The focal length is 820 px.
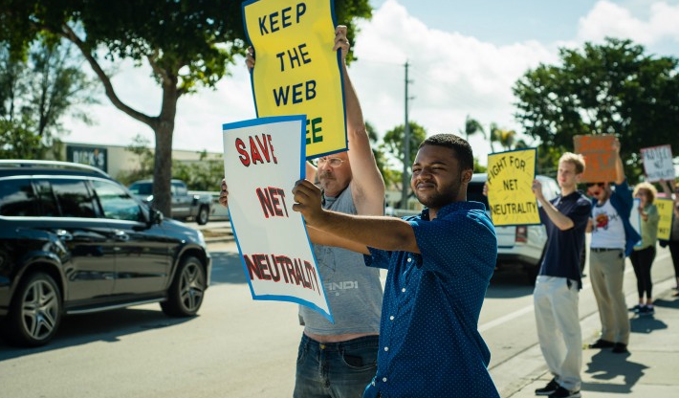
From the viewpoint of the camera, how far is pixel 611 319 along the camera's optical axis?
813cm

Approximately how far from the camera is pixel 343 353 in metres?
3.41

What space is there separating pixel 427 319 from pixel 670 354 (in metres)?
6.00

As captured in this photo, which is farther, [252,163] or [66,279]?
[66,279]

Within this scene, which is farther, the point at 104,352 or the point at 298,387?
the point at 104,352

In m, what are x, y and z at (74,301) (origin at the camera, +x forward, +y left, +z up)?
(8.45, 2.72, -1.05)

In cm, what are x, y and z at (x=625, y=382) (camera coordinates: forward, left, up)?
(671, -233, -149)

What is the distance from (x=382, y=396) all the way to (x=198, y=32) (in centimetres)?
1894

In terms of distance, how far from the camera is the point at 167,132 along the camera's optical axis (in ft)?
74.3

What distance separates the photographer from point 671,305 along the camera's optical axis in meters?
11.7

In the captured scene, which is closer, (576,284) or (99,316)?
(576,284)

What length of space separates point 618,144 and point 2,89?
51.3 m

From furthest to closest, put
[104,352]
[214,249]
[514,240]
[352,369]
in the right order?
[214,249]
[514,240]
[104,352]
[352,369]

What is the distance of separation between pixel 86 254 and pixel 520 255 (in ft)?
24.7

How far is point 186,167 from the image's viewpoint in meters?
53.6

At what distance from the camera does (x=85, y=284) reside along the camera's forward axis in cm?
855

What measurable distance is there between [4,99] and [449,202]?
5499 cm

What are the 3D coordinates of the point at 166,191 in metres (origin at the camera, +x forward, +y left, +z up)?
(23.29, 4.88, 0.20)

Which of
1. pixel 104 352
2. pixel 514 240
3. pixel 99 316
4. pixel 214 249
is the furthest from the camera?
pixel 214 249

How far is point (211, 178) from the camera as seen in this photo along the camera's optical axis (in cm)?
5326

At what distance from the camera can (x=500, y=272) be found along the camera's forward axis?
51.6 feet

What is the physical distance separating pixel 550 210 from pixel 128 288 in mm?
4891

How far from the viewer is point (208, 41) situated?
22.0 meters
